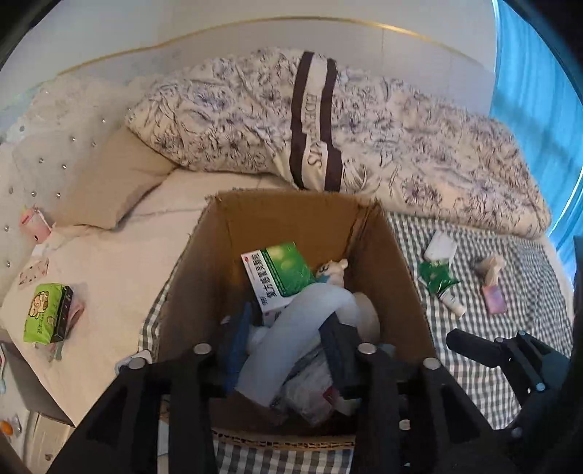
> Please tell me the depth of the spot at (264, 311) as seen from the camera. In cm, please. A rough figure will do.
24cm
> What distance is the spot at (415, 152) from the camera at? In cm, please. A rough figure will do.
52cm
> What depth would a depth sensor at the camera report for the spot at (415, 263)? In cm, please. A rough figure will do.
38cm
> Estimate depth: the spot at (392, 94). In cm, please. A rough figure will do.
57cm
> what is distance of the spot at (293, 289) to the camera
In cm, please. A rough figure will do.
26cm
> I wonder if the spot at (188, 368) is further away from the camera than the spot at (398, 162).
No
